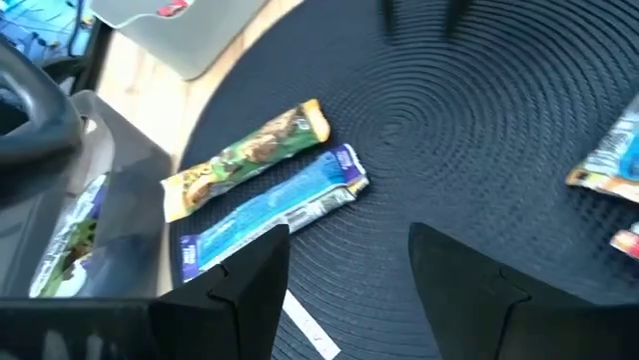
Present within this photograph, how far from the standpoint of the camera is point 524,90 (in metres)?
0.18

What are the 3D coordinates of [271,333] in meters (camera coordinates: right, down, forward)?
(-0.013, 0.039, 0.083)

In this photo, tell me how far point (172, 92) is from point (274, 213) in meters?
0.23

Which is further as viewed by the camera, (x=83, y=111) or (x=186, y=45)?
(x=186, y=45)

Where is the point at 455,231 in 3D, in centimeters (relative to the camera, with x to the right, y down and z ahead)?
(7.1, 2.5, 17.0)

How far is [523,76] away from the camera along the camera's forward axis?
18.9 centimetres

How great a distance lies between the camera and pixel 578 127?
165 millimetres

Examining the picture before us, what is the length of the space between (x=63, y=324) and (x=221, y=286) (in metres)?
0.03

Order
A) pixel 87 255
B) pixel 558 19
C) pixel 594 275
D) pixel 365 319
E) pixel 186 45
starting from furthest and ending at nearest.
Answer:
pixel 186 45, pixel 87 255, pixel 558 19, pixel 365 319, pixel 594 275

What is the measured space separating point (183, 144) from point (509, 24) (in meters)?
0.28

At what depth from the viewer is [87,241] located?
0.825ft

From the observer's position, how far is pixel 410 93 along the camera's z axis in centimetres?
21.8

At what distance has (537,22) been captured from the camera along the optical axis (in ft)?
0.65

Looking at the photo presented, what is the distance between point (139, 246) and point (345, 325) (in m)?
0.17

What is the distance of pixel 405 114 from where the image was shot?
213 millimetres

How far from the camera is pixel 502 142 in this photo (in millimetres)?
179

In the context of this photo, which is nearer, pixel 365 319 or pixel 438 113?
pixel 365 319

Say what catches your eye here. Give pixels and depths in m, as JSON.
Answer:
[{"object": "blue bar", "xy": [271, 211], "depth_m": 0.204}, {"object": "green-orange bar", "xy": [251, 154], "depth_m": 0.229}]
